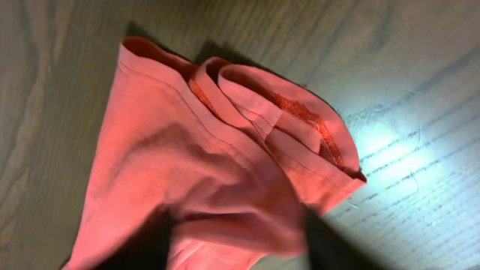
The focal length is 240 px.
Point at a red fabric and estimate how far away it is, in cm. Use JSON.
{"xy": [226, 147], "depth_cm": 16.3}
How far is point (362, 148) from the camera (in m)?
0.171
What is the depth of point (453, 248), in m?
0.190
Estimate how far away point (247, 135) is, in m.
0.159
